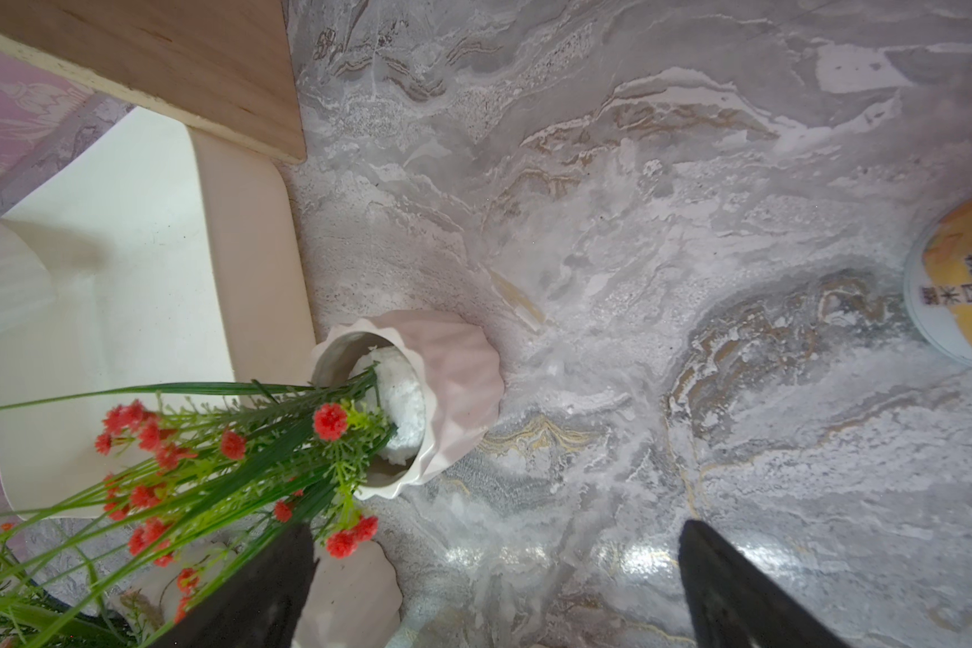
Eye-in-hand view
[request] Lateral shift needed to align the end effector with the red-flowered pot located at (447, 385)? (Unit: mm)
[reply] Left: 23 millimeters
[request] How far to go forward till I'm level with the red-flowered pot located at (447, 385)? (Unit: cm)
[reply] 9.2 centimeters
